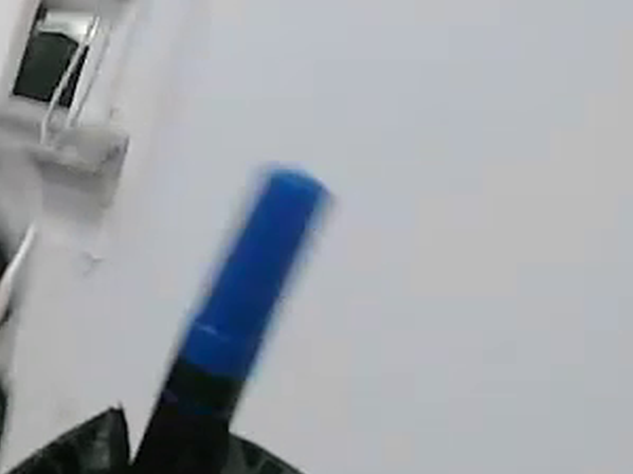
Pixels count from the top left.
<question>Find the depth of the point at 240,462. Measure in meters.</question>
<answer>Approximately 0.117 meters.</answer>
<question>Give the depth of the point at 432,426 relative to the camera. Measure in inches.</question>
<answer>Approximately 17.7 inches.</answer>
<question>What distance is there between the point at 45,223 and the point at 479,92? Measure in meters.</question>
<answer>Approximately 0.290 meters.</answer>
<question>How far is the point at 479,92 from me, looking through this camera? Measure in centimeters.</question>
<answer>Approximately 47.0 centimeters.</answer>
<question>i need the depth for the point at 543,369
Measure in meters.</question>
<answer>Approximately 0.430 meters.</answer>
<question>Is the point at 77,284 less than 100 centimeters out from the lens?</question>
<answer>Yes.</answer>
